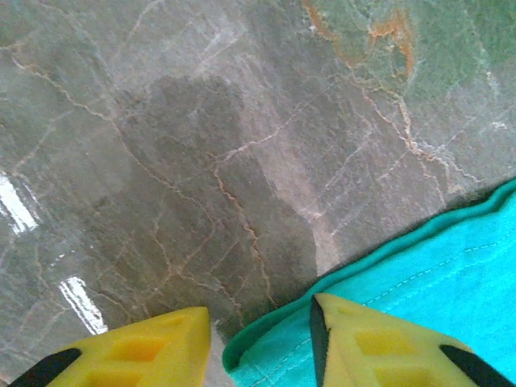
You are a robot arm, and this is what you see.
* **the teal t-shirt at pixel (419, 306) range from camera:** 11 cm
* **the teal t-shirt at pixel (419, 306) L/R:** Right
